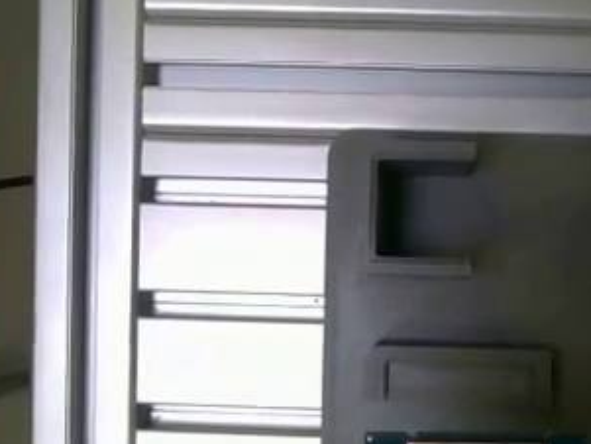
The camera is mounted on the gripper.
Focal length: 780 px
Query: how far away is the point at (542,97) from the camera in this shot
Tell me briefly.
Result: Approximately 10.2 in.
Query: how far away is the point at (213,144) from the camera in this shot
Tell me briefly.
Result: Approximately 11.0 in.
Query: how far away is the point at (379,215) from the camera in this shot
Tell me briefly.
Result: Approximately 9.0 in.
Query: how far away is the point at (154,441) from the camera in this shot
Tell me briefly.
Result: Approximately 10.9 in.
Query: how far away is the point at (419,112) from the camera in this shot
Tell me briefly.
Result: Approximately 10.5 in.
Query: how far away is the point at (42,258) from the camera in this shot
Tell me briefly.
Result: Approximately 11.2 in.
